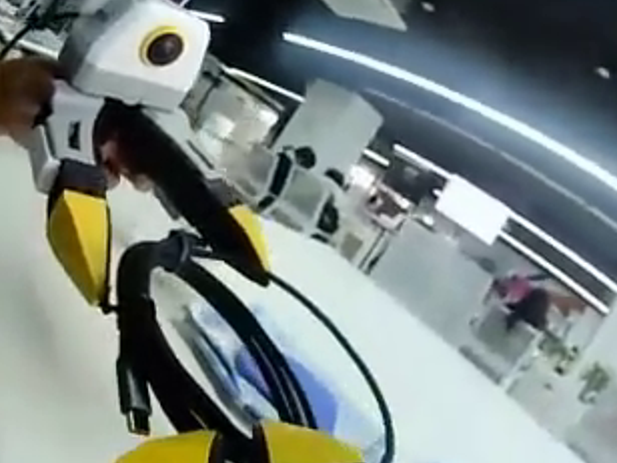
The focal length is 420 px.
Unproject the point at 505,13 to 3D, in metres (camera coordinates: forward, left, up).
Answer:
(2.673, -1.570, 1.621)

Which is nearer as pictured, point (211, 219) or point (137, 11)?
point (137, 11)

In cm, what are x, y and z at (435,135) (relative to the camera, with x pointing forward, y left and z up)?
(549.4, -175.4, 128.2)

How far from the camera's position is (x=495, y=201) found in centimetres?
341.1

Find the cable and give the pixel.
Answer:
(223, 351)

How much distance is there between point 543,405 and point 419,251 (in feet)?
6.51

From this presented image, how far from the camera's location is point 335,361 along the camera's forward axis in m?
0.52

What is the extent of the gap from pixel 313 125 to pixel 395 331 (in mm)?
4760

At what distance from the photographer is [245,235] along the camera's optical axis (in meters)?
0.24

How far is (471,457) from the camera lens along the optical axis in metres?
0.48

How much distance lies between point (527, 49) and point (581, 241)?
2.88 metres

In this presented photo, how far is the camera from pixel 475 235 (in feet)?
11.30

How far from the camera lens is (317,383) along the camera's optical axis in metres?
0.37

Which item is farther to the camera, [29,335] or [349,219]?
[349,219]

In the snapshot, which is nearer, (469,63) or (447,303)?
(447,303)

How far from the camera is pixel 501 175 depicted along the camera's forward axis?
5.13 metres

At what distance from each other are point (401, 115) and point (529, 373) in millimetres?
3957

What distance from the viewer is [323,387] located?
375 millimetres
